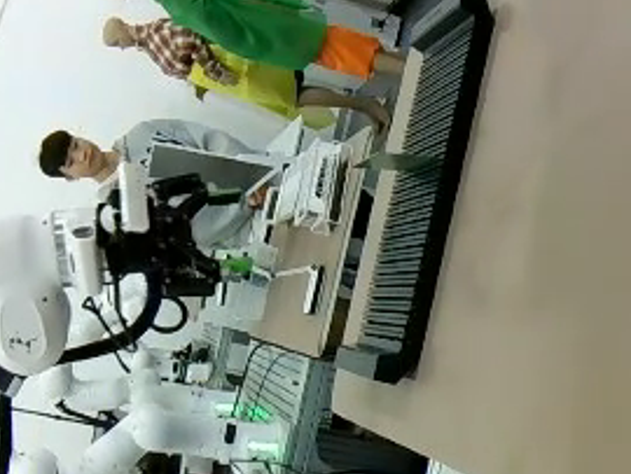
Query: I need to know if point column 47, row 302 is closer than 540 mm to the camera. True or false?
Result: false
Query: Depth-wise, point column 286, row 435 or point column 258, row 15: which comes first?
Result: point column 286, row 435
Query: Could you estimate how far point column 167, row 211 is from the camera? I need it in mm. A rough figure will do. Leave out the unit.
Result: 922
Query: what is distance between point column 167, row 211 and point column 47, row 302
I need it in mm. A rough figure will do. Leave out the unit.
Result: 173
Query: Guess how far point column 454, row 155 is from the lens. I need it in mm. A rough figure will do. Leave out the unit.
Result: 958
